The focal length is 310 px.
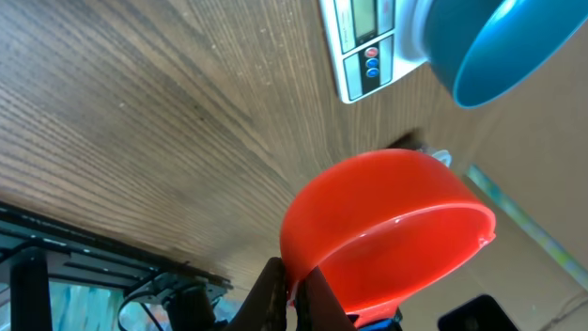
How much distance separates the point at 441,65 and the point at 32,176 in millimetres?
349

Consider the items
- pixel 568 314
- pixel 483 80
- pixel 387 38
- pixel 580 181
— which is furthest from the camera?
pixel 568 314

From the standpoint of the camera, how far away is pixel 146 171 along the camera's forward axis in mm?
294

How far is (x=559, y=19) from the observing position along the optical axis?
0.29 m

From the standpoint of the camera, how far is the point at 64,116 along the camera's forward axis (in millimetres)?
217

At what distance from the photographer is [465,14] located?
0.739ft

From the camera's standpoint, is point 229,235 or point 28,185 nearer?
point 28,185

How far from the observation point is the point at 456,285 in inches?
37.11

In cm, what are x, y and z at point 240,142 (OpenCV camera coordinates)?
(-5.8, -2.5, 33.3)

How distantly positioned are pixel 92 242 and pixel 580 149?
0.84 metres

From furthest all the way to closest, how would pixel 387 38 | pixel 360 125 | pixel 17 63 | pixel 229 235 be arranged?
pixel 229 235 > pixel 360 125 > pixel 387 38 > pixel 17 63

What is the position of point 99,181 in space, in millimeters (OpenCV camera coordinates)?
(-175, 14, 274)

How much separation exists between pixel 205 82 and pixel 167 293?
1.094 ft

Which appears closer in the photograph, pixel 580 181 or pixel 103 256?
pixel 103 256

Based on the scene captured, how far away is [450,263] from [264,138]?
25.2 centimetres

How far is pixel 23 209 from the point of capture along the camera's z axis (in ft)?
0.84

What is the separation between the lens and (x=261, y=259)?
62.9cm

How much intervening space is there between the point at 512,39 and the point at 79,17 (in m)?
0.39

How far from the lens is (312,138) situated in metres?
0.40

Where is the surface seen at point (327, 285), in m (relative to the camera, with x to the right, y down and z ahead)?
(0.008, 0.029, 0.074)

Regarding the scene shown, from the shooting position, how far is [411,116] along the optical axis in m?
0.49

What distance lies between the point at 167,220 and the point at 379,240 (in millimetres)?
308

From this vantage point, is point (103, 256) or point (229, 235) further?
point (229, 235)
